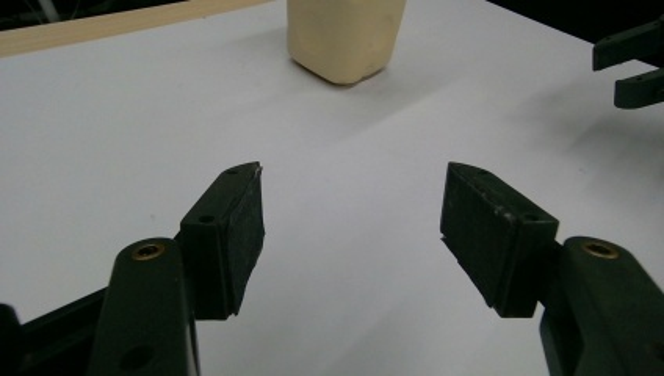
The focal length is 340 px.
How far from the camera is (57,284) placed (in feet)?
0.54

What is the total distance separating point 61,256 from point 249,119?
0.15 metres

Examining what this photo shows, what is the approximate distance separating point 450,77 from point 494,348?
10.42 inches

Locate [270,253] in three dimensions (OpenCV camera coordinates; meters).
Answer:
(-0.035, 0.036, 0.190)

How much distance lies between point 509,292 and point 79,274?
192 millimetres

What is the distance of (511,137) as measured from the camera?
289 millimetres

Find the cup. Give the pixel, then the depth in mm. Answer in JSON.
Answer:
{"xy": [345, 35], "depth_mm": 267}

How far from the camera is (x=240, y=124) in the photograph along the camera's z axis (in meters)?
0.26

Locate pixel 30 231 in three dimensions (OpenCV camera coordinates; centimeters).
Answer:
(-16.3, 2.3, 18.2)

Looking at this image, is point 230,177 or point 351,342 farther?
point 351,342

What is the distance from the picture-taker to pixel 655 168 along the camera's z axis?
0.28 meters

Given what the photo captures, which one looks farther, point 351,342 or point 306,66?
point 306,66

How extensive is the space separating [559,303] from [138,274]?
3.38 inches

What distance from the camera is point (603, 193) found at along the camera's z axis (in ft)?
0.83

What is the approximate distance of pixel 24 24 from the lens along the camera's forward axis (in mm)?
1453

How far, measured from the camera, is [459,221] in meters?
0.10

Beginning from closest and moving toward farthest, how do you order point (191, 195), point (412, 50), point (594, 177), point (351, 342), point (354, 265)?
1. point (351, 342)
2. point (354, 265)
3. point (191, 195)
4. point (594, 177)
5. point (412, 50)

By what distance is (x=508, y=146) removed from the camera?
280mm
